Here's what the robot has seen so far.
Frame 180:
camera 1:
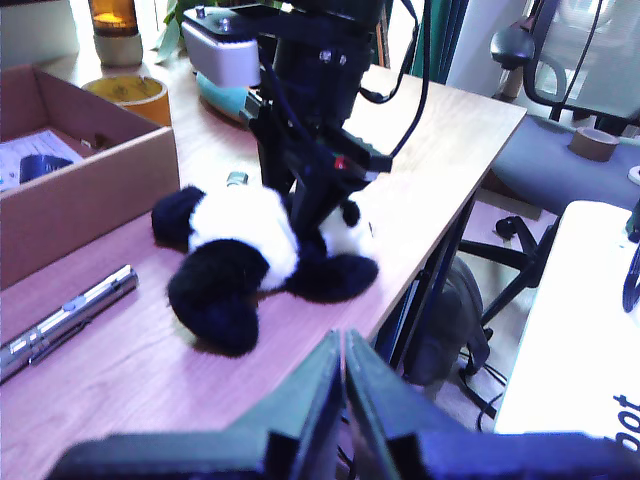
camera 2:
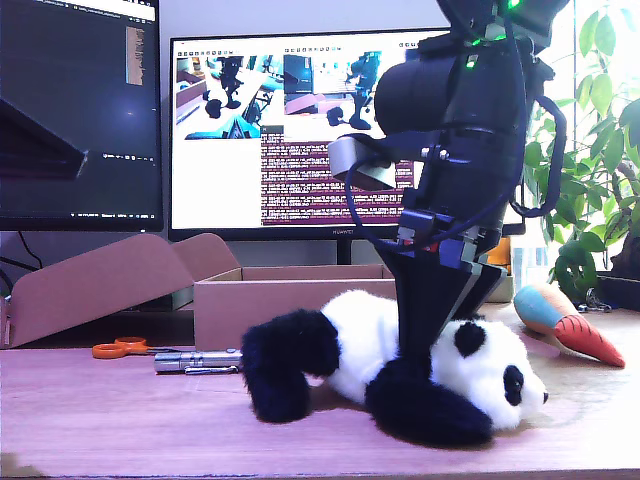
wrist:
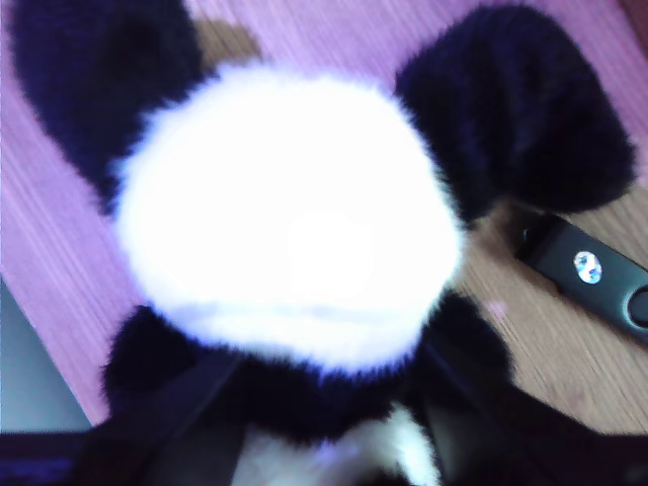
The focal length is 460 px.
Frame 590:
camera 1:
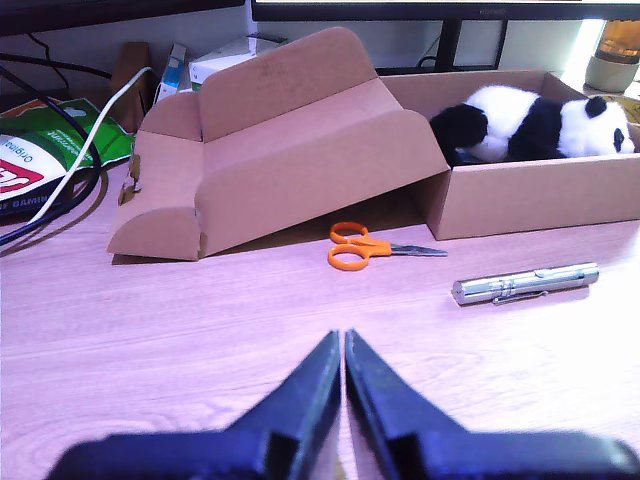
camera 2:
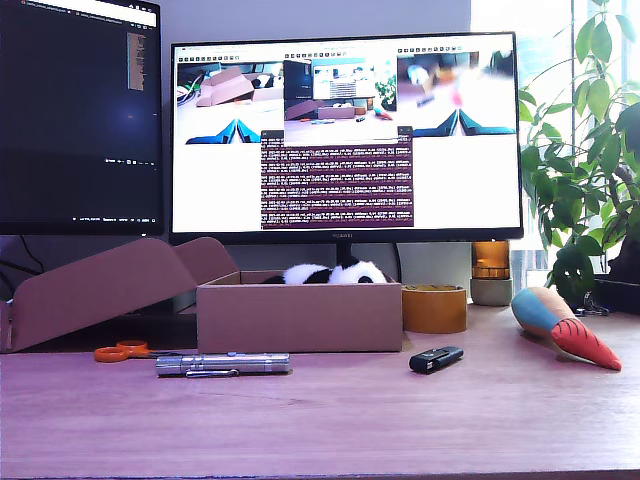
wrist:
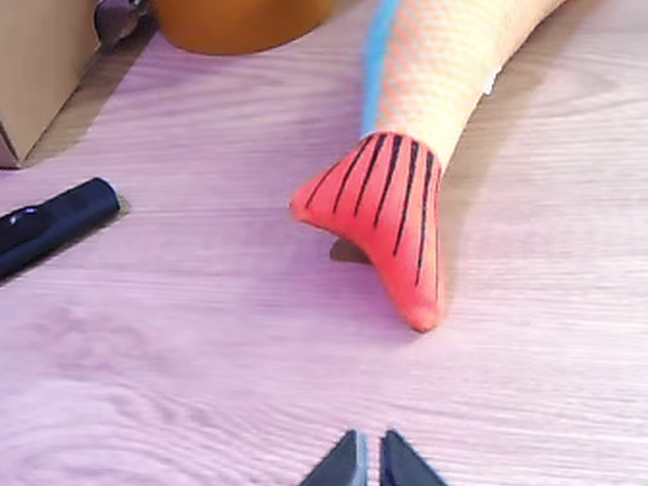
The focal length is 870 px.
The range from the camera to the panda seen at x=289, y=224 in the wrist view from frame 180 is ninety-seven millimetres.
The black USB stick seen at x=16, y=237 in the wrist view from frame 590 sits three hundred six millimetres from the camera.
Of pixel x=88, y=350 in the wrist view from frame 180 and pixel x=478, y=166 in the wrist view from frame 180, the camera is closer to pixel x=478, y=166 in the wrist view from frame 180.
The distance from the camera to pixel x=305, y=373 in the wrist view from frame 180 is one hundred three millimetres.
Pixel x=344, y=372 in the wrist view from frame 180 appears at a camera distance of one hundred four millimetres.
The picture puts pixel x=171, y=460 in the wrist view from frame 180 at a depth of seventy-seven millimetres.
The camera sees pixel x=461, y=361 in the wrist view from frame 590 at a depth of two hundred fifty-three millimetres.
